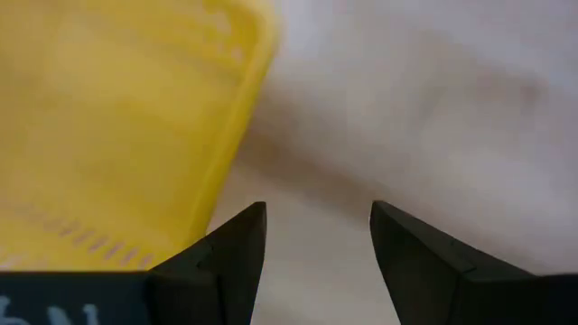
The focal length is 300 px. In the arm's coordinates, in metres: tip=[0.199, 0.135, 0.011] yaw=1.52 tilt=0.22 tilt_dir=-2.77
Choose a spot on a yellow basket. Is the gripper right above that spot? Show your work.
Yellow basket: at (131, 73)
Where the gripper would land: (319, 194)
Error right in the image ≈ -0.086 m
Error up in the image ≈ 0.055 m
Image right, in the arm's axes = (cos(yaw), sin(yaw)) = (cos(1.52), sin(1.52)) = (0.051, 0.999)
Image up, in the arm's axes = (-sin(yaw), cos(yaw)) = (-0.999, 0.051)
Move = error right × image right + error up × image up = -0.086 × (0.051, 0.999) + 0.055 × (-0.999, 0.051) = (-0.059, -0.083) m
Goal = tip + move = (0.199, 0.135) + (-0.059, -0.083) = (0.140, 0.052) m
Distance to move = √((-0.059)² + (-0.083)²) = 0.102 m
Lined up (within 0.02 m)? 0.102 ≥ 0.02, so no
